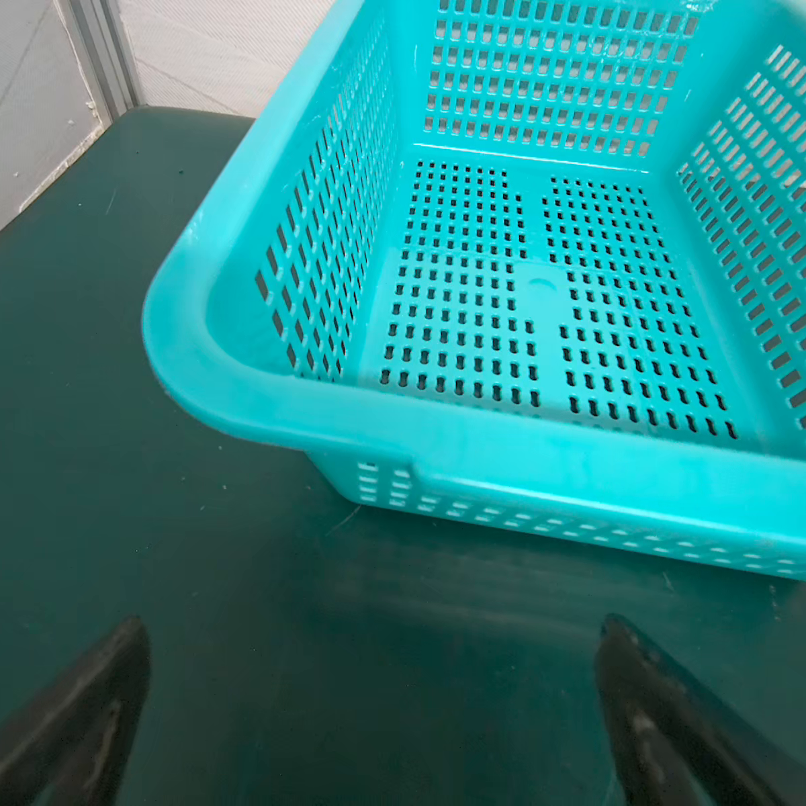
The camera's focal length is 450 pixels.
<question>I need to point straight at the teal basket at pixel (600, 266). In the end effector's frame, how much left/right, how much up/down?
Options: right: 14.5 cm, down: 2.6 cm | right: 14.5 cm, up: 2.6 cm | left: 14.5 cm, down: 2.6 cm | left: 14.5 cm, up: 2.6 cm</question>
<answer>right: 14.5 cm, up: 2.6 cm</answer>
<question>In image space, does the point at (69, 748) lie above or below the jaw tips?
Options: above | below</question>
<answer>below</answer>
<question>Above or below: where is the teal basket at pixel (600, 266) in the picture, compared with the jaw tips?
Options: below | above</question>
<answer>above</answer>
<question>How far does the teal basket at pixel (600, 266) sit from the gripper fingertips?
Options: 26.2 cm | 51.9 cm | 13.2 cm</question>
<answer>26.2 cm</answer>
